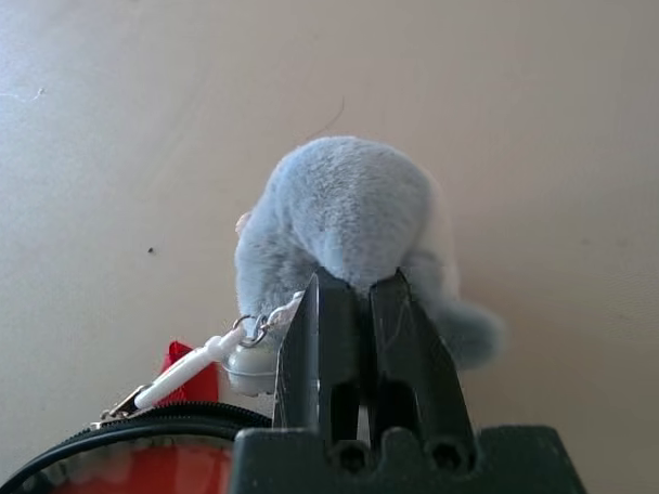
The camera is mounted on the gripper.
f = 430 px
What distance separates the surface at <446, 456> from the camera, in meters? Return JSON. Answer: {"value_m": 0.063}
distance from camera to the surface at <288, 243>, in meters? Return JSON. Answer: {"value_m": 0.129}
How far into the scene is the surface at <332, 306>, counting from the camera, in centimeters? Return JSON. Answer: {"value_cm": 10.2}
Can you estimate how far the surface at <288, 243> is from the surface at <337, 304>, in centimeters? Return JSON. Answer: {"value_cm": 3.4}
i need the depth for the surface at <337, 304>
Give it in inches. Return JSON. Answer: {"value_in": 4.0}
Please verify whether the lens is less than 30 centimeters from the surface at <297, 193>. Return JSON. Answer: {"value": true}
